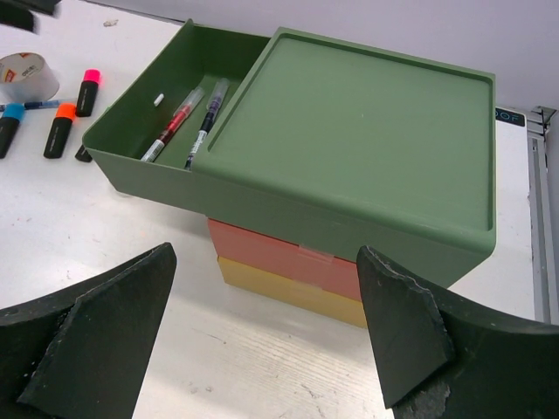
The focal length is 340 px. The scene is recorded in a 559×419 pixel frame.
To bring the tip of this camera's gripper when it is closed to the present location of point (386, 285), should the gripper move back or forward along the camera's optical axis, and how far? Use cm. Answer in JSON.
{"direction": "back", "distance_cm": 3.9}

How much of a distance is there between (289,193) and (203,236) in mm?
252

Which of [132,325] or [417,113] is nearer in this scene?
[132,325]

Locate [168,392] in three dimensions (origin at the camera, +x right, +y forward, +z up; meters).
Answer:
(-0.115, 0.350, -0.184)

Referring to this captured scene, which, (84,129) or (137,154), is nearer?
(137,154)

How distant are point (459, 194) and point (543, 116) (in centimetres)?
58.8

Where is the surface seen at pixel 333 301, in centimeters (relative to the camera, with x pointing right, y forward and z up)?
(5.5, 35.0, -8.9)

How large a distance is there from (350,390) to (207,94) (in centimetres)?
35.3

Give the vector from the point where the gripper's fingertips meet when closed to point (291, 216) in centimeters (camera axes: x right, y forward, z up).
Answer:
(1.5, 9.3, 1.5)

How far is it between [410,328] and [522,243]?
1.567 feet

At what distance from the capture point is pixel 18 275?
1.350ft

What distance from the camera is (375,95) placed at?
27.5 centimetres

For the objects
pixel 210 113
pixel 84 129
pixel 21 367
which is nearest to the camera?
pixel 21 367

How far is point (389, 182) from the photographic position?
22.6 cm

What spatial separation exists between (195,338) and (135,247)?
143mm

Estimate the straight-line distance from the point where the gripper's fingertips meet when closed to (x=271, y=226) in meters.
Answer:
0.113

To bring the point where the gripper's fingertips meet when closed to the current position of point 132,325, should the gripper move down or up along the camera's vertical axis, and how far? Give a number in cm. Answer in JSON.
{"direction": "down", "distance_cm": 1.8}

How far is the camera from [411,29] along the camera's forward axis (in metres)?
0.604

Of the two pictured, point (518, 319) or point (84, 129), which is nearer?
point (518, 319)

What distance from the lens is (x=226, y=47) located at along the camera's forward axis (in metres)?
0.357

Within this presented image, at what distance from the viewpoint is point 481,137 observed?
251mm

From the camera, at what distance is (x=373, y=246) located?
9.40 inches

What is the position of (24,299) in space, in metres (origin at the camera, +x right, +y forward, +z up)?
(-0.298, 0.395, -0.100)

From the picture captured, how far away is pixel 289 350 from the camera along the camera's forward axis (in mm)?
377

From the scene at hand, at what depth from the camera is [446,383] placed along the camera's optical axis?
0.235 feet

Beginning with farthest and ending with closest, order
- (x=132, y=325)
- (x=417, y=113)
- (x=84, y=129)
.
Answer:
(x=84, y=129), (x=417, y=113), (x=132, y=325)

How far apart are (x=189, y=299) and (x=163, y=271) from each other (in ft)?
0.936
